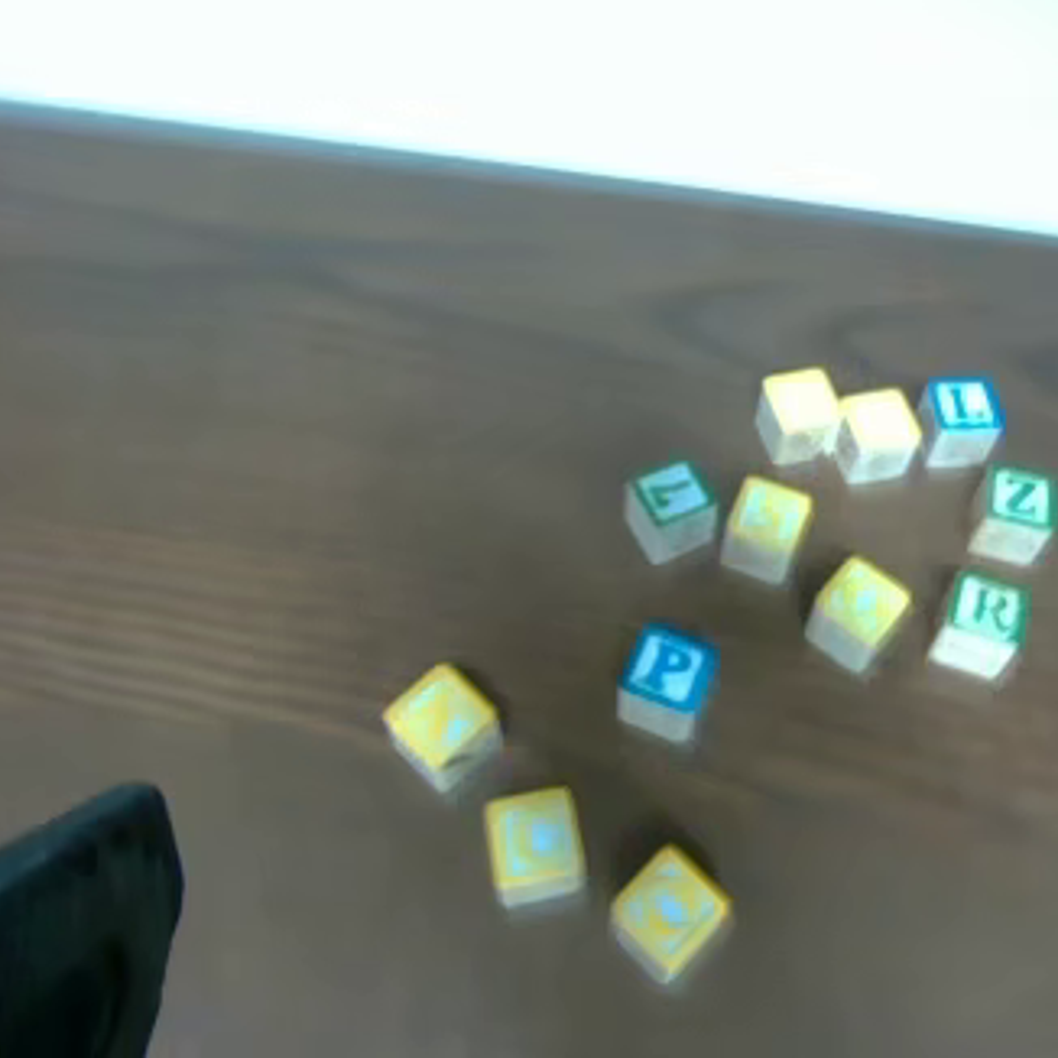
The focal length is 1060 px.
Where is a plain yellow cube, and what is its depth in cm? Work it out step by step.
Location: (533, 829)
Edge pixels: (523, 793), (544, 898)
Span in the image = √((544 - 523)² + (898 - 793)²) = 107 px
Real span ≈ 3.6 cm
Distance from the camera = focal length × real span / span in the image = 1060 × 3.6 / 107 = 35.7 cm
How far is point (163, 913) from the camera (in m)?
0.10
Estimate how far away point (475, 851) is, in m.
0.39
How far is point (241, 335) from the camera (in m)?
0.53
